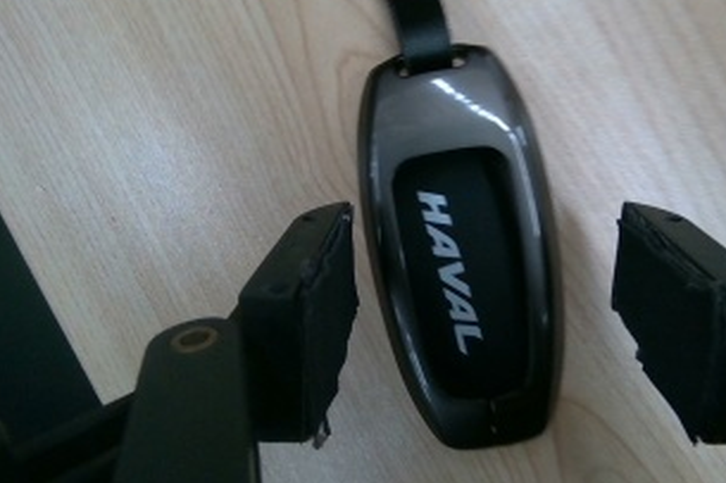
Q1. Any idea how wide the dark glossy key fob is in meters? Number only.
A1. 0.039

Q2. Tell me how long the dark glossy key fob is, end to end. Measure in meters. Number only.
A2. 0.085

